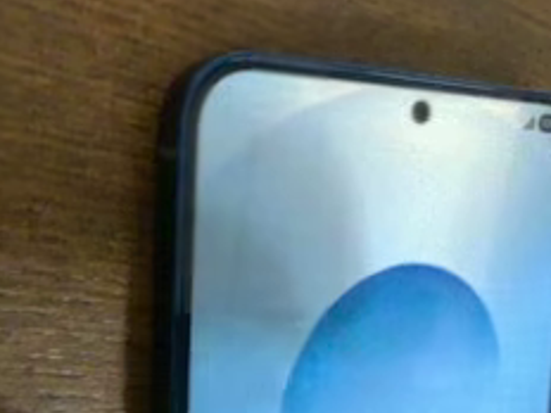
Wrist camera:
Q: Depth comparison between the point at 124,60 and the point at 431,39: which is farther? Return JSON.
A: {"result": "point at 431,39"}
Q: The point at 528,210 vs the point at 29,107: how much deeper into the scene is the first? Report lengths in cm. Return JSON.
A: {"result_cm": 3.5}
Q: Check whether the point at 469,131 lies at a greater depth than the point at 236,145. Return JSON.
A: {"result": true}
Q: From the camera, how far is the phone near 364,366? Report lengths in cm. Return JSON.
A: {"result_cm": 11.2}
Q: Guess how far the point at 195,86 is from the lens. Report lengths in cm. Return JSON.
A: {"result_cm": 9.5}
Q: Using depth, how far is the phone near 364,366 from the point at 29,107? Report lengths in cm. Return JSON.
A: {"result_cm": 5.8}
